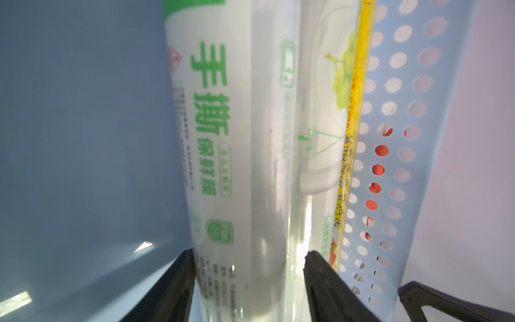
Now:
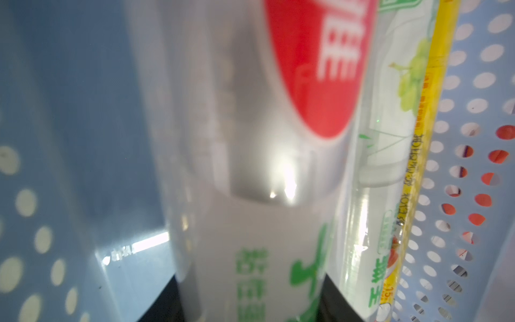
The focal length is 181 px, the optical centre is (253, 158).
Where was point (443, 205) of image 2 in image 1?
[368, 202]
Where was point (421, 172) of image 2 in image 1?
[351, 172]
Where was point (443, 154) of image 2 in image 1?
[365, 154]
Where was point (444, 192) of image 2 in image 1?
[367, 189]
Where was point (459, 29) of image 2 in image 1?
[374, 35]
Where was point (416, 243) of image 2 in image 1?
[348, 240]
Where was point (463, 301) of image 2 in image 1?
[385, 287]
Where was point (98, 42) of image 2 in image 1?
out of view
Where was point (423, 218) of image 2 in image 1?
[353, 215]
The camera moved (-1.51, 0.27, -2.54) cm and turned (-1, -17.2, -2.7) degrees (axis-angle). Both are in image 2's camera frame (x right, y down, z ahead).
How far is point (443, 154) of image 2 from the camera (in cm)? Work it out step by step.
Same point in image 1: (365, 154)
Lens distortion: small
Without the rotation = (365, 154) rotated by (1, 17.2, 2.7) degrees = (461, 158)
Shift in x = 461 - 443 = 18 px
Pixels from centre = 461 - 253 = 208 px
Depth = (focal length * move right - pixels from centre * move ahead) / shift = (181 * (-1.51) - 208 * (-2.54)) / 18 = (-273.31 - (-528.32)) / 18 = 255.01 / 18 = 14.2 cm
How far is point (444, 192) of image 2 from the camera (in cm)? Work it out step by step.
Same point in image 1: (367, 189)
Lens distortion: small
Without the rotation = (367, 189) rotated by (1, 17.2, 2.7) degrees = (461, 203)
Shift in x = 461 - 444 = 17 px
Pixels from centre = 461 - 253 = 208 px
Depth = (focal length * move right - pixels from centre * move ahead) / shift = (181 * (-1.51) - 208 * (-2.54)) / 17 = (-273.31 - (-528.32)) / 17 = 255.01 / 17 = 15.0 cm
